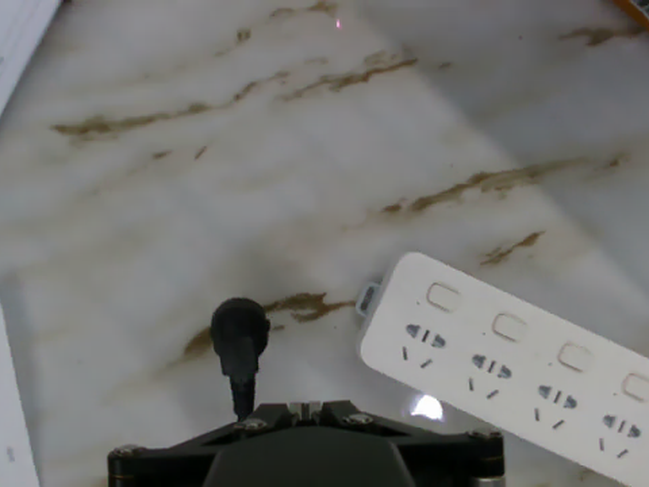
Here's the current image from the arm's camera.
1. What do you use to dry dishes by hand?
A dish towel
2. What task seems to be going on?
Probably plugging something in
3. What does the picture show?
A gripper is over a pale marbled surface with a black plug on a cable and a white power strip.
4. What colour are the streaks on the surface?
The streaks are brown.
5. At what distance from the camera does pixel [276, 81] appear? Roughly is fine.
about 38 cm
6. If I'm looking through this camera, how far away is pixel [569, 46]? Roughly is fine.
about 40 cm
7. What's the z-distance of the long white power strip near [537, 365] from the camera? Roughly is fine.
about 36 cm
